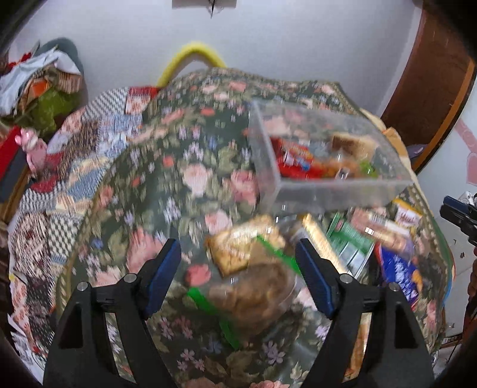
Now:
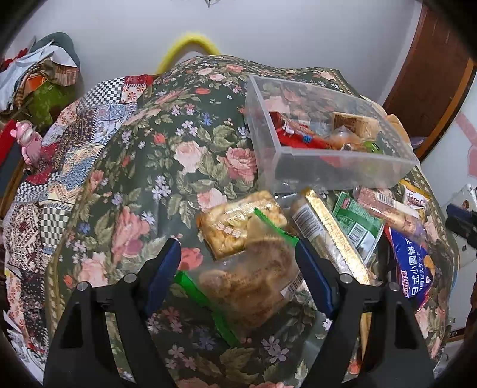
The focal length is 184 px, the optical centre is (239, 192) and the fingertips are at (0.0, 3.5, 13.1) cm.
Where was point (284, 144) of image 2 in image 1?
[284, 175]
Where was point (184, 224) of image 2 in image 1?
[194, 244]
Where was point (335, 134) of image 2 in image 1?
[333, 158]
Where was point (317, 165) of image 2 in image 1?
[315, 188]
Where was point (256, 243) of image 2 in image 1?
[258, 265]
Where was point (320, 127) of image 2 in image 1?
[319, 148]
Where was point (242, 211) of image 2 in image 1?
[246, 235]
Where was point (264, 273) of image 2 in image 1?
[264, 289]
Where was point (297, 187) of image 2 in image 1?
[296, 209]
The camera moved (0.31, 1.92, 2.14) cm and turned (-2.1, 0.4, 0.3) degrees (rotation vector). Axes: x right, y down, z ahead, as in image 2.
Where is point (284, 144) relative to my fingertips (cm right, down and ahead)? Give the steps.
Same point in image 1: (284, 175)
Lens distortion: too large to triangulate
Estimated depth ≈ 17.5 cm
Right of the camera ≈ 4.5 cm
Down from the camera ≈ -4.9 cm
From the fingertips = (right, down, depth) − fingertips = (4.5, -4.9, 17.5) − (0.0, 3.5, 13.1) = (4.5, -8.4, 4.4) cm
If I closed now, would that point be between the fingertips? no
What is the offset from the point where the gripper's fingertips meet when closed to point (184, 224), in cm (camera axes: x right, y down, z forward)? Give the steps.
Same point in image 1: (194, 244)
Lens distortion: too large to triangulate
Estimated depth ≈ 18.3 cm
Right of the camera ≈ -5.7 cm
Down from the camera ≈ 3.3 cm
From the fingertips = (right, down, depth) − fingertips = (-5.7, 3.3, 18.3) − (0.0, 3.5, 13.1) = (-5.7, -0.2, 5.2) cm
If I closed now, would that point be between the fingertips? no
